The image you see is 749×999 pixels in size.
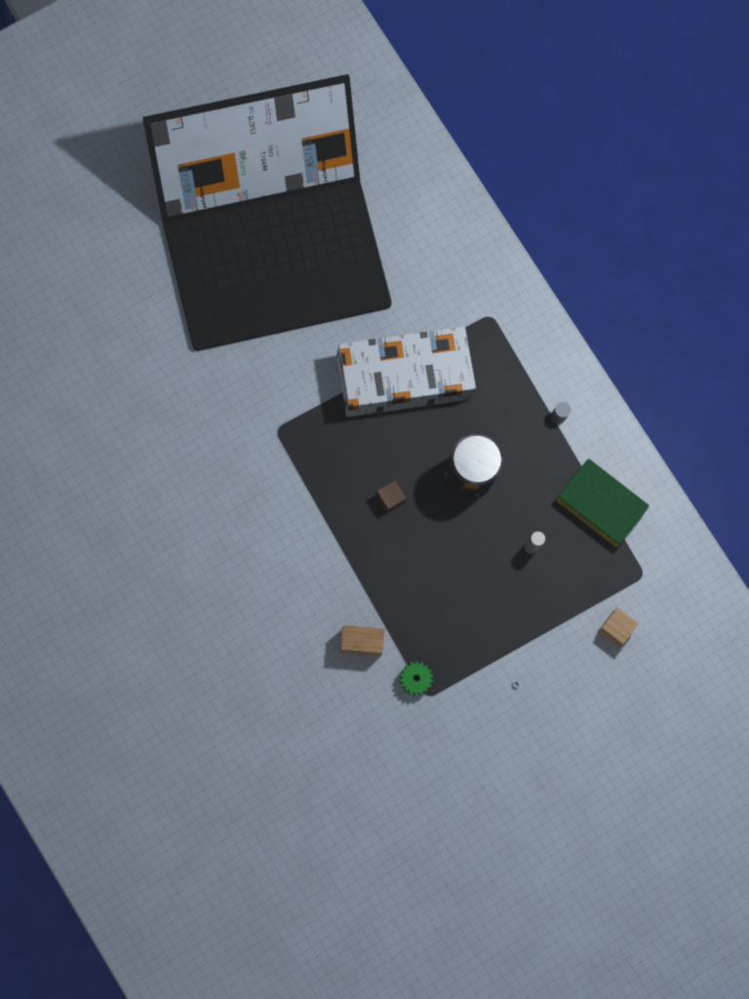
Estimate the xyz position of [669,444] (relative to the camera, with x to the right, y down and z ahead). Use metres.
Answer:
(0.554, -0.103, 3.886)

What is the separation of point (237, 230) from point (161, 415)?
29.8 centimetres

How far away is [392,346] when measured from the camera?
2.977 metres

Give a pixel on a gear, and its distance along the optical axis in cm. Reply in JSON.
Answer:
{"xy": [410, 681], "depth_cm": 292.5}

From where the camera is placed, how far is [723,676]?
2.983m

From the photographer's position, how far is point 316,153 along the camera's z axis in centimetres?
302.6

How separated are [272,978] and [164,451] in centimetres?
76.0

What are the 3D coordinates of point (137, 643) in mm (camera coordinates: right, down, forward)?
(-335, 204, 2933)

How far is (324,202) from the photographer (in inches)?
120.78

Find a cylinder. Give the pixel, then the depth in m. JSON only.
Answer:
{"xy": [534, 542], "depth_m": 2.931}

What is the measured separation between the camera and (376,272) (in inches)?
120.21

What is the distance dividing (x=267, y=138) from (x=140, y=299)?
29.9 cm

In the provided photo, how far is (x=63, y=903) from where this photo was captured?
143.44 inches

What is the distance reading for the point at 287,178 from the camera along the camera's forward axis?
3.043 metres

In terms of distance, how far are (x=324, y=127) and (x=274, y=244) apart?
18.7 centimetres

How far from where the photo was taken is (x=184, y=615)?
2.946 meters
